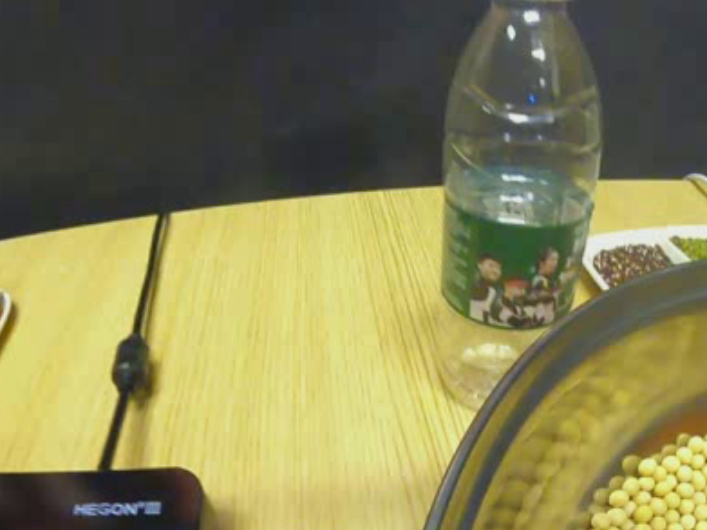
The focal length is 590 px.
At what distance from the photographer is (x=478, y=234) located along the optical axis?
8.57 inches

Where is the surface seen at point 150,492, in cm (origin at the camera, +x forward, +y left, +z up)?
(18.3, 7.3, -9.1)

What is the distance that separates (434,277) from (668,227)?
21.9 centimetres

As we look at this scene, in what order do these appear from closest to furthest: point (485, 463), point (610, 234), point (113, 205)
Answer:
1. point (485, 463)
2. point (610, 234)
3. point (113, 205)

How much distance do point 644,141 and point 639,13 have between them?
0.542ft

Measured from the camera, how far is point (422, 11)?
482 mm

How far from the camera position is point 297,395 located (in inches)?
11.28

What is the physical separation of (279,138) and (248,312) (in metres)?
0.253

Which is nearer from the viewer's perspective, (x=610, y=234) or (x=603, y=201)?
(x=610, y=234)

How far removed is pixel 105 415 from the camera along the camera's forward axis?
0.926 feet

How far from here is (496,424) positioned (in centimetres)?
12.9

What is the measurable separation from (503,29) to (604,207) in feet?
1.075

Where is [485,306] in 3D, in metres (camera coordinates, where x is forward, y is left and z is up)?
(0.231, -0.054, -0.018)

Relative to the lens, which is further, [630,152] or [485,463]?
[630,152]

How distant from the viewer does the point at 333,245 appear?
0.425m

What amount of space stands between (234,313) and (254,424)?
0.341ft

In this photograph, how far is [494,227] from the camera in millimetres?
212

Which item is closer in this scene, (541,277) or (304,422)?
(541,277)

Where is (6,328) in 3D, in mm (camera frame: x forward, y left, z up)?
(360, 249, -44)

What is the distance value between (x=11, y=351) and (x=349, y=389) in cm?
23.3

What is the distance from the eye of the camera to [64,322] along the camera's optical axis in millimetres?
362

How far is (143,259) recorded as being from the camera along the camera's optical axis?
1.412 feet

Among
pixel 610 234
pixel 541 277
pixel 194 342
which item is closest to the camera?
pixel 541 277
